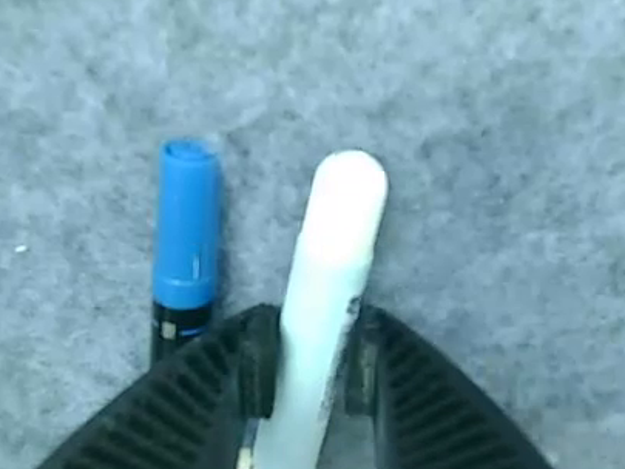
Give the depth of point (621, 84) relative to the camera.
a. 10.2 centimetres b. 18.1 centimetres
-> a.
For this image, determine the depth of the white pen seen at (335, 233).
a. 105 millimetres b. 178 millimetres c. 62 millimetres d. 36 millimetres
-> a.
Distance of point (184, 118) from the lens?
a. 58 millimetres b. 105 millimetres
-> b.
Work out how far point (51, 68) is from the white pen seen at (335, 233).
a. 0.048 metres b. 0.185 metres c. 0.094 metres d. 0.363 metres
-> a.
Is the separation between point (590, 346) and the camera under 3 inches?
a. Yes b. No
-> b.
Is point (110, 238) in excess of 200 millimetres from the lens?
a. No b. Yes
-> a.
